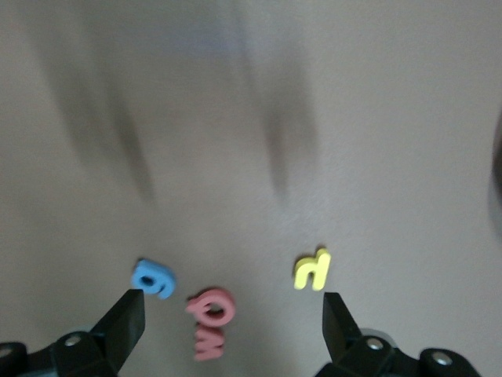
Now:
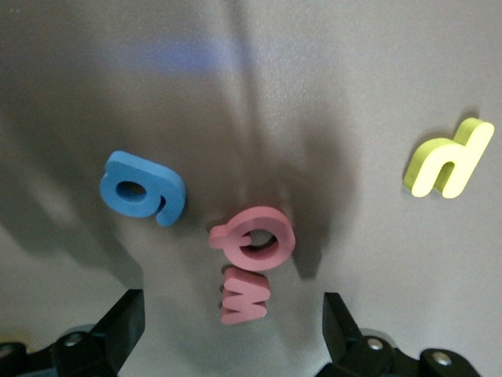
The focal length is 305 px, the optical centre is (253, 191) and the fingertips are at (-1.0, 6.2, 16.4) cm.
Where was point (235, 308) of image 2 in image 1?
[203, 349]
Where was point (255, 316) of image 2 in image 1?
[215, 355]
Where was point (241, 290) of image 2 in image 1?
[205, 338]
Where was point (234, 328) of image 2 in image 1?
[202, 364]
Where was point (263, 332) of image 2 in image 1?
[220, 367]
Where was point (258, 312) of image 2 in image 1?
[217, 353]
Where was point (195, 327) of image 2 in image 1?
[178, 362]
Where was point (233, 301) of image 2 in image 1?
[201, 345]
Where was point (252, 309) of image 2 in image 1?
[213, 351]
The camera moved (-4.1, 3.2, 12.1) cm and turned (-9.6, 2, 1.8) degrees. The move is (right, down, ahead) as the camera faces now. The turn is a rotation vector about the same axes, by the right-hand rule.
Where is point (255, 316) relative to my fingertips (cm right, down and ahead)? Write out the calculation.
Match in image 1: (215, 355)
Lens distortion: small
Corrected for the turn = (215, 355) rotated by (9.6, -2, -1.8) degrees = (211, 296)
Disparity in x = 211 - 255 = -44 px
Pixels from centre = 211 - 253 = -42 px
Depth = (focal length * move right - pixels from centre * move ahead) / disparity = (305 * (-4.1) - (-42) * 12.1) / (-44) = (-1250.5 - (-508.2)) / (-44) = -742.3 / (-44) = 16.9 cm
Right of the camera = (x - centre x) * depth / focal length = (255 - 253) * 16.9 / 305 = 0.1 cm
Down from the camera = (y - centre y) * depth / focal length = (316 - 191) * 16.9 / 305 = 6.9 cm
From the fingertips = (right, down, depth) - fingertips = (0.1, 6.9, 16.9) - (-1.0, 6.2, 16.4) = (1.1, 0.7, 0.5) cm
Is that point where the fingertips would close? yes
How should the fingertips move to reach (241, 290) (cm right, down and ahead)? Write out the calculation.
Match in image 1: (205, 338)
Lens distortion: small
Corrected for the turn = (205, 338) rotated by (9.6, -2, -1.8) degrees = (201, 281)
Disparity in x = 201 - 241 = -40 px
Pixels from centre = 201 - 253 = -52 px
Depth = (focal length * move right - pixels from centre * move ahead) / disparity = (305 * (-4.1) - (-52) * 12.1) / (-40) = (-1250.5 - (-629.2)) / (-40) = -621.3 / (-40) = 15.5 cm
Right of the camera = (x - centre x) * depth / focal length = (241 - 253) * 15.5 / 305 = -0.6 cm
Down from the camera = (y - centre y) * depth / focal length = (290 - 191) * 15.5 / 305 = 5.0 cm
From the fingertips = (right, down, depth) - fingertips = (-0.6, 5.0, 15.5) - (-1.0, 6.2, 16.4) = (0.4, -1.2, -0.9) cm
Is that point where the fingertips would close? maybe
